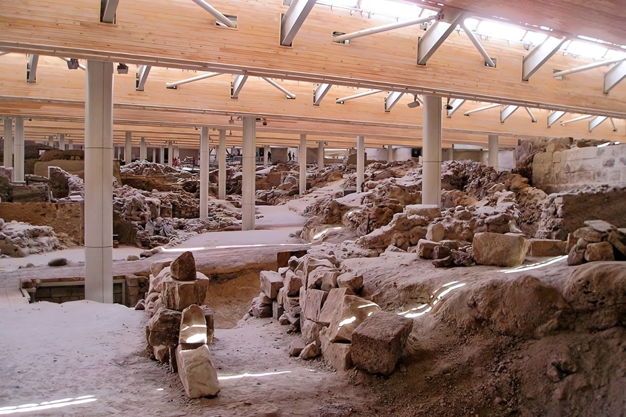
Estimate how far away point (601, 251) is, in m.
5.301
